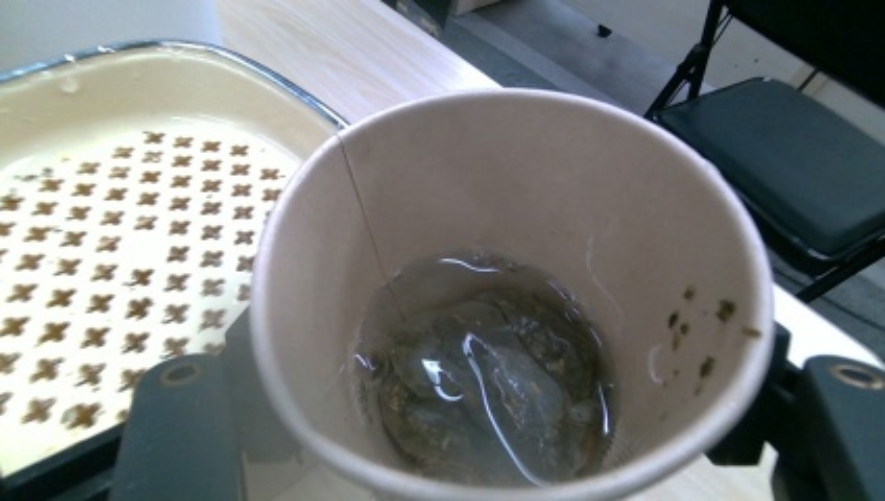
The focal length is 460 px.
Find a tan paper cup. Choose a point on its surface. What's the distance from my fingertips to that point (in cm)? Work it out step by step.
Where the fingertips would meet: pixel (477, 276), depth ≈ 11.2 cm
Tan paper cup: pixel (529, 174), depth ≈ 11.1 cm
Forward = object depth − fingertip depth = 11.1 − 11.2 = -0.1 cm
Right of the fingertips ≈ 1.3 cm
Down from the fingertips ≈ -2.5 cm
Distance = √(forward² + right² + down²) = √((-0.1)² + 1.3² + (-2.5)²) = 2.8 cm
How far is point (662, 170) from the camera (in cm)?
8.5
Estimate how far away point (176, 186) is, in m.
0.165
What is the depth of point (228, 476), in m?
0.049
